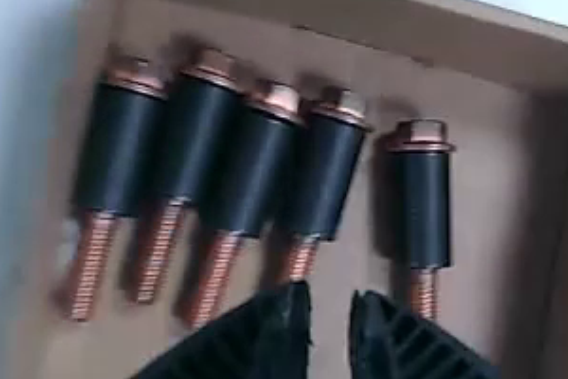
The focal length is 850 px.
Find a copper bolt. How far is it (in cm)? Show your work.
Location: (78, 292)
Endpoints: (72, 318), (101, 212)
Apparent span = √((101 − 72)² + (318 − 212)²) = 110 px
Actual span ≈ 3.1 cm
Depth = focal length × actual span ÷ apparent span = 850 × 3.1 ÷ 110 = 24.0 cm
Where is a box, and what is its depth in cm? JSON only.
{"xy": [553, 110], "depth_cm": 26.6}
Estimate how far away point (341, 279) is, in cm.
25.1
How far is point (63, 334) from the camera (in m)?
0.235
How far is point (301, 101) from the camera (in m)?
0.246
